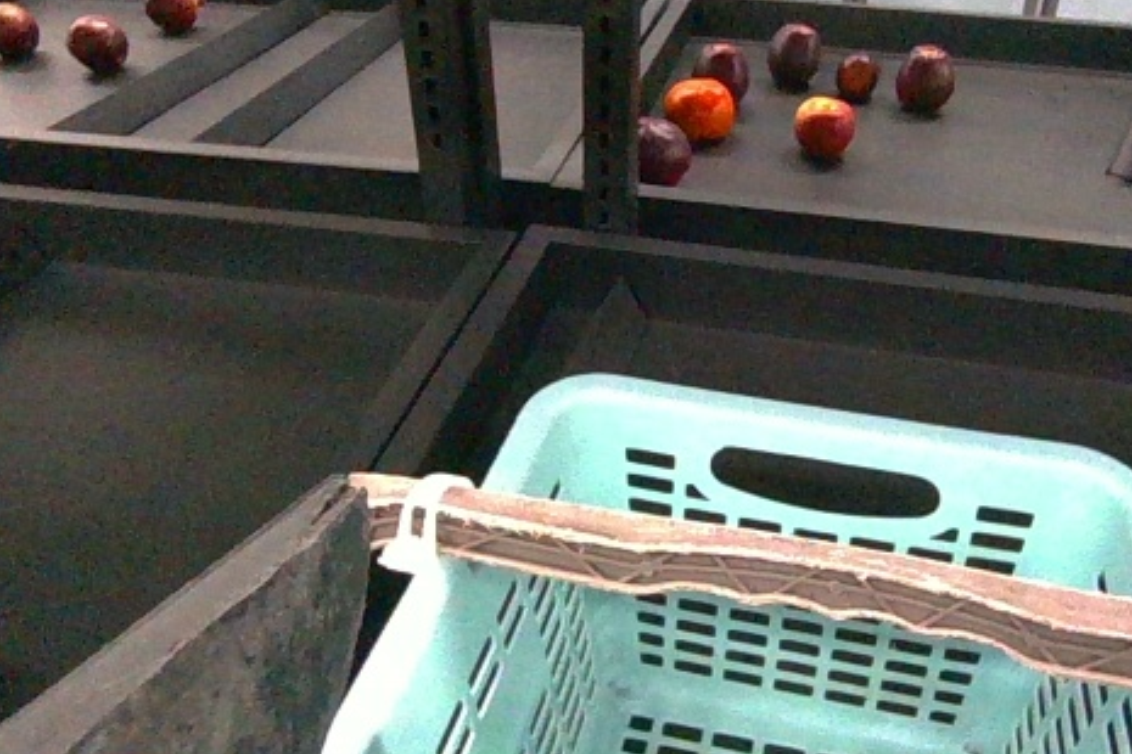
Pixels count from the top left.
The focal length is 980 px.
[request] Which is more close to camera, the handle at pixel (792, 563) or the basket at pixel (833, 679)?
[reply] handle
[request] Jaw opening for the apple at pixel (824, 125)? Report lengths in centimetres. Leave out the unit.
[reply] 7.3
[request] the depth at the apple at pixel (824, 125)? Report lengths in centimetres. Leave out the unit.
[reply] 116.8
